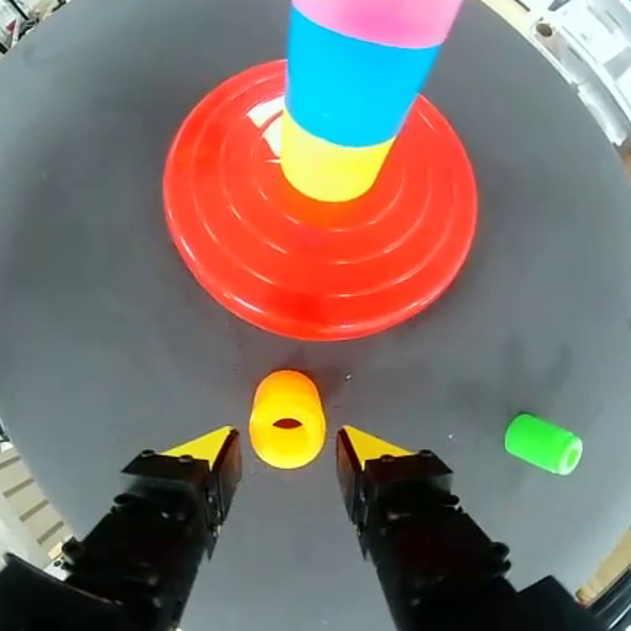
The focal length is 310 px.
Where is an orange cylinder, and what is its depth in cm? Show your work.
Location: (286, 420)
Edges: (251, 419), (324, 419)
Apparent size = 324 - 251 = 73 px
True size ~ 2.6 cm
Depth = focal length * true size / apparent size = 310 * 2.6 / 73 = 11.0 cm
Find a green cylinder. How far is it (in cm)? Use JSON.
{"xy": [540, 442], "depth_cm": 12.8}
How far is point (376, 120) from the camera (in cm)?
7.7
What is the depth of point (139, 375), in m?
0.152
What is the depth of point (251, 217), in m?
0.132
